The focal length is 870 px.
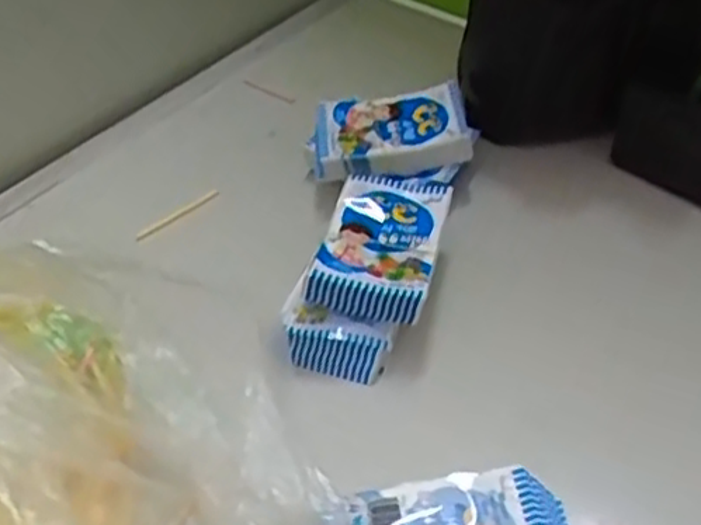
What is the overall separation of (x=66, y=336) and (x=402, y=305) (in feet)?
0.61

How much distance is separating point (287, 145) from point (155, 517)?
0.39 m

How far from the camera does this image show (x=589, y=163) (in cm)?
63.3

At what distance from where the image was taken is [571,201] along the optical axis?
2.119 feet

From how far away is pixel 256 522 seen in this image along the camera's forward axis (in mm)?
403

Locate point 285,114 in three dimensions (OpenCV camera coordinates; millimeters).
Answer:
(-56, -128, 753)

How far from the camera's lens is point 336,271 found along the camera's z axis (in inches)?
19.63

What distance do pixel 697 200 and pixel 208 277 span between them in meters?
0.41

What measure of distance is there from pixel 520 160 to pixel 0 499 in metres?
0.43

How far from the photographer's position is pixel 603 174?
630 millimetres

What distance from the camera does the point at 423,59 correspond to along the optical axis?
36.60 inches

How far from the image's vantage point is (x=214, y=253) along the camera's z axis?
765 mm

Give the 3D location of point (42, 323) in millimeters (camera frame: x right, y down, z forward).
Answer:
(-169, 33, 480)

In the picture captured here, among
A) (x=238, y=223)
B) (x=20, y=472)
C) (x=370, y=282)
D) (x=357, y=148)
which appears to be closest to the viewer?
(x=20, y=472)

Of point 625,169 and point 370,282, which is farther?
point 625,169

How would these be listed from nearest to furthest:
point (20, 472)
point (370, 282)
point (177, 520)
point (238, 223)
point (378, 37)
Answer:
point (20, 472)
point (177, 520)
point (370, 282)
point (238, 223)
point (378, 37)

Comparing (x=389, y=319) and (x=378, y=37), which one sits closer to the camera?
(x=389, y=319)

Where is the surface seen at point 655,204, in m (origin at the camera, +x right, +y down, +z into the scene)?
(0.219, -0.042, 0.619)

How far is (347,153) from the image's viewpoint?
1.987ft

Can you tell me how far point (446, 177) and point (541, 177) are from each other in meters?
0.09

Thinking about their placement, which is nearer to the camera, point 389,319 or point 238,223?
point 389,319

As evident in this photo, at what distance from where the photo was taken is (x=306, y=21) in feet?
3.24

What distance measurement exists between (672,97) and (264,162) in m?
0.33
